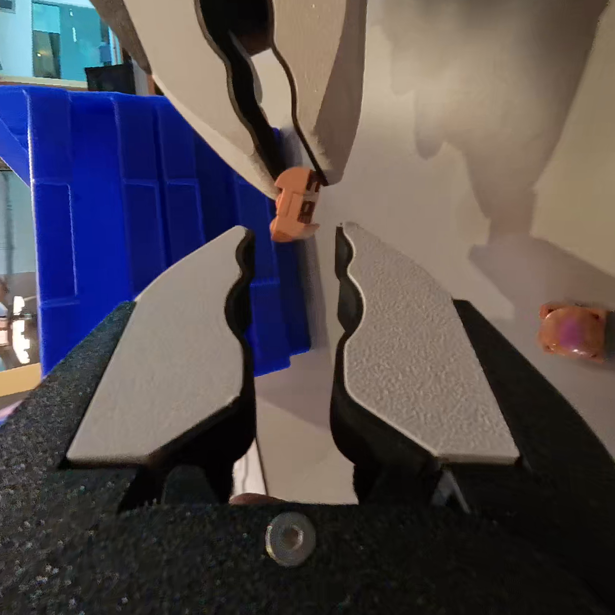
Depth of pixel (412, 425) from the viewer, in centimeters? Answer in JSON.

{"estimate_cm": 7.0}

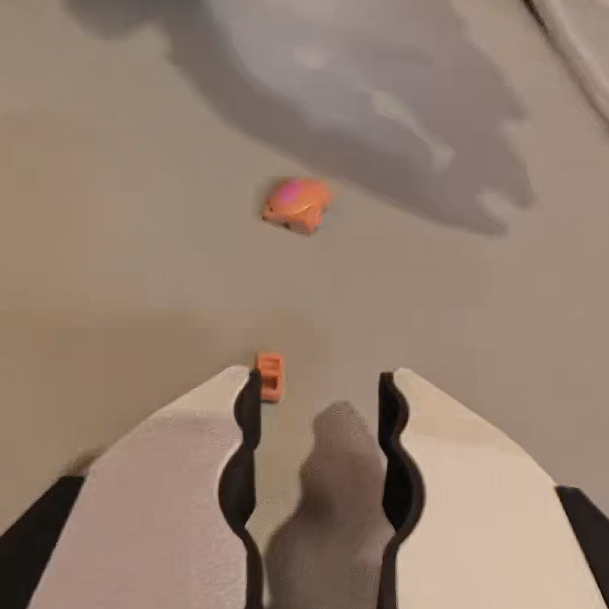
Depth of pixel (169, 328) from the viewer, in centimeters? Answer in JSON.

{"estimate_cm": 19.0}

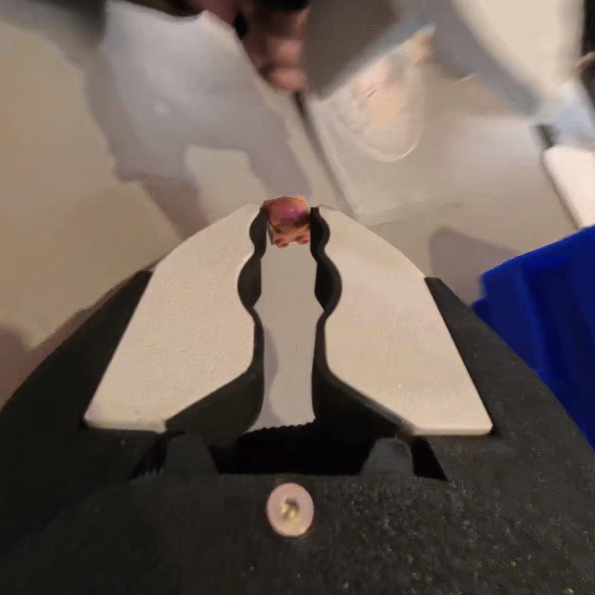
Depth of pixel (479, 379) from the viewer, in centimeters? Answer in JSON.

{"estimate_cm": 7.5}

